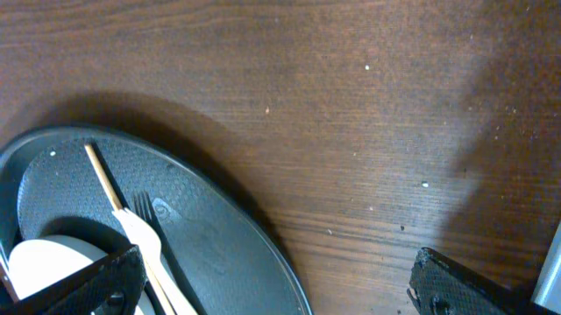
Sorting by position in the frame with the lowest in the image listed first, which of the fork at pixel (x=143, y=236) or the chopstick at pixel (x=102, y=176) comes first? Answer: the fork
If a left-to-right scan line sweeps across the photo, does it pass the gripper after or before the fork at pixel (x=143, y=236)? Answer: after
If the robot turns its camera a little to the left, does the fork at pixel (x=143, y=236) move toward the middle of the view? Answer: yes
